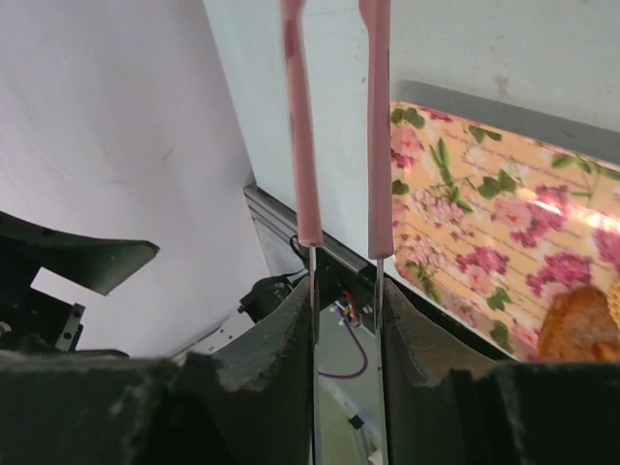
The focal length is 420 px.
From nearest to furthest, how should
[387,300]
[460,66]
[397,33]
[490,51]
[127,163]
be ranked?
[387,300]
[490,51]
[460,66]
[397,33]
[127,163]

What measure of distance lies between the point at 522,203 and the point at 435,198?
92 mm

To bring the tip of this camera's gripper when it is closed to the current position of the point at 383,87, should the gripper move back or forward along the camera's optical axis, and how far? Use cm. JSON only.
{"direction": "back", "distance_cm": 2.9}

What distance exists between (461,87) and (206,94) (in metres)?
0.550

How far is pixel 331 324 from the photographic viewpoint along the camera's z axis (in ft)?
2.629

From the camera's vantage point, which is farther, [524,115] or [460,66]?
[460,66]

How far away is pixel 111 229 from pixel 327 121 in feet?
1.565

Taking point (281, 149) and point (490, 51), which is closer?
point (490, 51)

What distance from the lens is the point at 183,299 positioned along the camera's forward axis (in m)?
0.909

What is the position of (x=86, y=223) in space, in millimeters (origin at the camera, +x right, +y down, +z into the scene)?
(-373, -15, 735)

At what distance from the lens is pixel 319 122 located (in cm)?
49.9

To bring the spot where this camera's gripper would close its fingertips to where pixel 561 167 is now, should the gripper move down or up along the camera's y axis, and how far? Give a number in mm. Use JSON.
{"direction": "up", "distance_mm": 61}

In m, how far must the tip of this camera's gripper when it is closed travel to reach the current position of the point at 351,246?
0.437

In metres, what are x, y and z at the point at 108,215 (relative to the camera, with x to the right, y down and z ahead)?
(-0.344, -0.029, 0.749)

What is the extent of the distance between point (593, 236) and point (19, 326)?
16.14 inches

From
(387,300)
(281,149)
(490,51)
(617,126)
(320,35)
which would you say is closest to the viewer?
(387,300)

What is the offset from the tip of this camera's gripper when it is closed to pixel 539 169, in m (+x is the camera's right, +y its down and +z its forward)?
(0.144, -0.062, 0.124)

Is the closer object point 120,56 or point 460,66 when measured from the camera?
point 460,66

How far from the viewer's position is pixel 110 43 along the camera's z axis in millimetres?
642

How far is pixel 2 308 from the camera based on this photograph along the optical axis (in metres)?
0.315

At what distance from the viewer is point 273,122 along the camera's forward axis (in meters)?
0.604

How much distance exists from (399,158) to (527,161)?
5.27 inches

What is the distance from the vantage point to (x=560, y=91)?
0.242m

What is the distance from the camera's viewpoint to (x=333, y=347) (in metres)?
0.856

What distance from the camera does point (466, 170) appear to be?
33.0cm

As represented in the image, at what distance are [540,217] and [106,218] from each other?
2.267 ft

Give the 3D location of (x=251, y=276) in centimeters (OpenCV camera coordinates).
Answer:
(-13.4, 10.3, 98.9)
